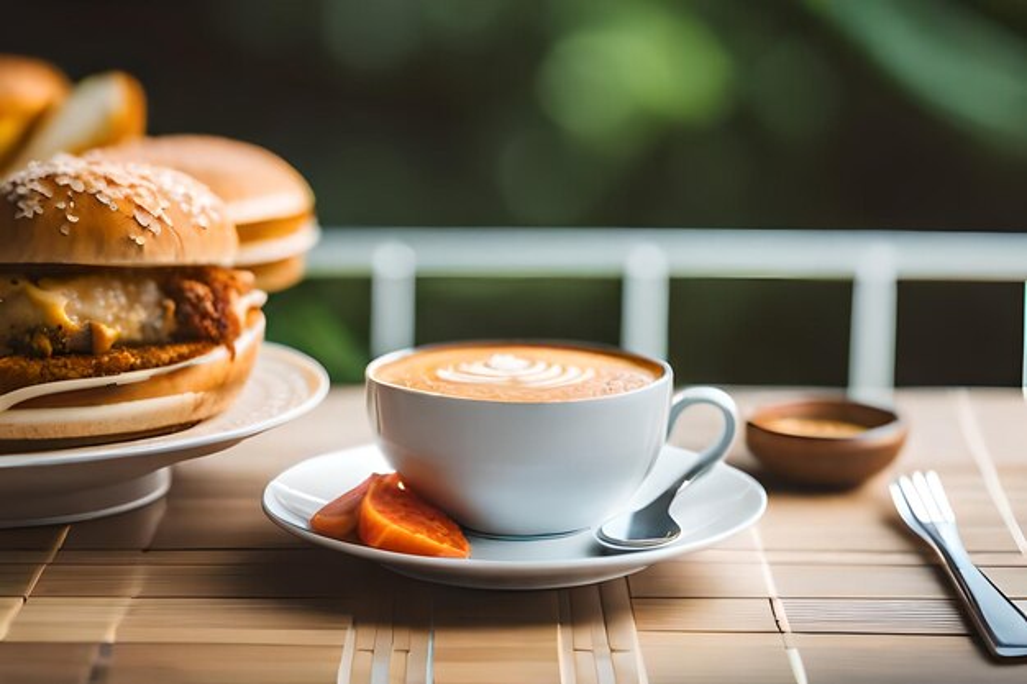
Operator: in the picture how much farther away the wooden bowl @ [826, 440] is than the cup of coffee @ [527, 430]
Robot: 3.8 inches
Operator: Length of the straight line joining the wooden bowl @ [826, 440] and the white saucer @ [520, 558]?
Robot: 5.6 inches
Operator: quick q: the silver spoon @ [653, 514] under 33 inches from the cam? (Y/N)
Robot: Y
